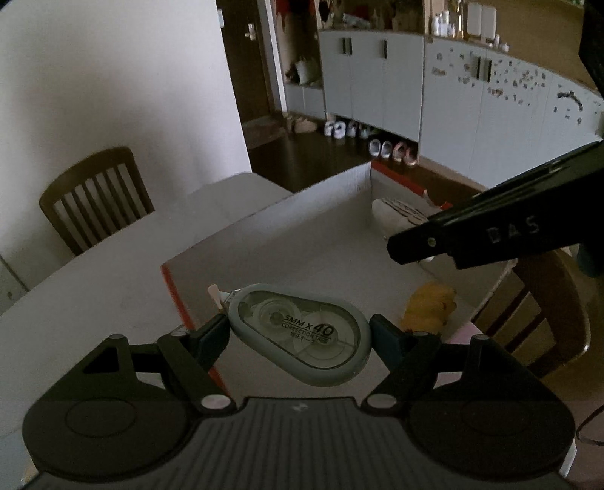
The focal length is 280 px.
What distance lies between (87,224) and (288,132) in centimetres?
207.8

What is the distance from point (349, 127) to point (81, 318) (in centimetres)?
240.5

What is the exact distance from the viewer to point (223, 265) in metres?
0.31

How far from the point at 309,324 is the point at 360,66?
221.6cm

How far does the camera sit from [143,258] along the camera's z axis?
16.97 inches

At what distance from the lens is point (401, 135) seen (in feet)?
6.11

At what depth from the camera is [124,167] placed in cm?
91.0

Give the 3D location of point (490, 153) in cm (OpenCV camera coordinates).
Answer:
(116.3, -61.0, 135.6)

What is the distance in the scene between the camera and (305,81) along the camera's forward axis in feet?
7.87

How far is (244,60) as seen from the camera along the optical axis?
2.33 metres

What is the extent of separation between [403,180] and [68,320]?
1.794 ft

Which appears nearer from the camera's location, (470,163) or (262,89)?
(470,163)

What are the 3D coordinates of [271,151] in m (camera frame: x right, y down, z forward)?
(-0.237, -0.870, 2.299)

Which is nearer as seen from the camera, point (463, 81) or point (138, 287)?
point (138, 287)

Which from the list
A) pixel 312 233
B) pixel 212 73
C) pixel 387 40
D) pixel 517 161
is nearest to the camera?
pixel 312 233

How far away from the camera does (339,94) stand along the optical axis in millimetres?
2099

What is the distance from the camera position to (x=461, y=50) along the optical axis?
110.7 cm

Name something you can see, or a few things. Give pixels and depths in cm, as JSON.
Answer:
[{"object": "open box", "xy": [264, 222], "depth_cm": 31.0}, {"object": "correction tape", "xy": [302, 336], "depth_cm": 13.0}]
